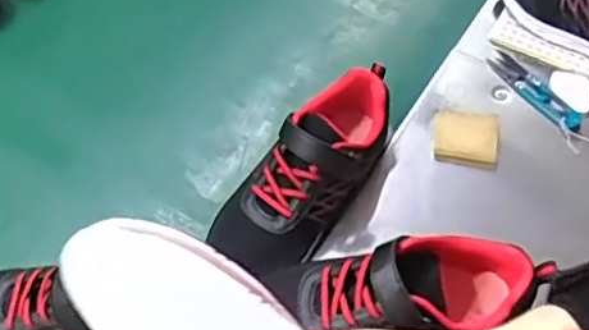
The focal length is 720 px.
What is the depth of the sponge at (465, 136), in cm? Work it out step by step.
Endpoints: (432, 139), (500, 139)
Physical size: about 6.2 cm
Size in pixels = 500 - 432 = 68 px
Distance from the camera = focal length * physical size / size in pixels = 720 * 6.2 / 68 = 65.6 cm
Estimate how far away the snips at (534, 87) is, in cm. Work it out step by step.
Endpoints: (492, 57), (579, 131)
Physical size: about 10.9 cm
Size in pixels = sqrt((579 - 492)^2 + (131 - 57)^2) = 114 px
Distance from the camera = focal length * physical size / size in pixels = 720 * 10.9 / 114 = 68.8 cm
